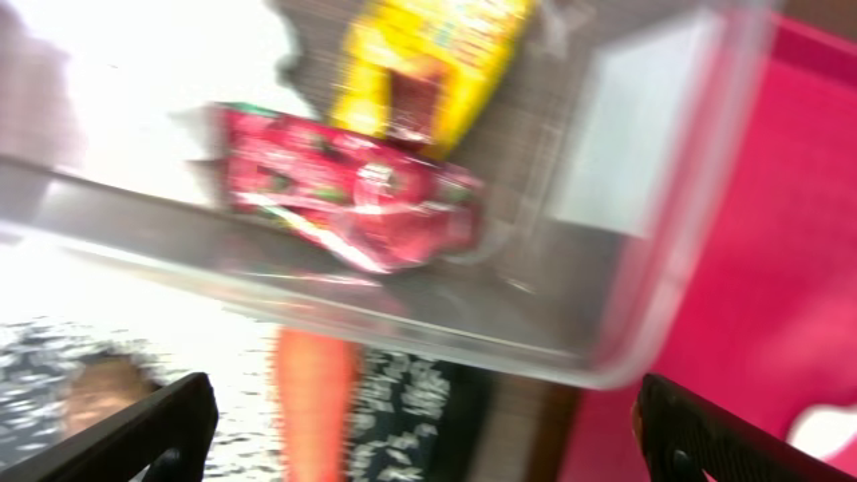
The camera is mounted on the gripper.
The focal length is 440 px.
[request] How long is the red wrapper at pixel (379,205), as best you can tell?
[reply] 106 mm
[request] Find the distance between the red wrapper at pixel (379,205) and the camera.
[reply] 179 mm
[request] Work out how far the yellow wrapper at pixel (430,47) is from the camera's viewpoint.
[reply] 175 mm
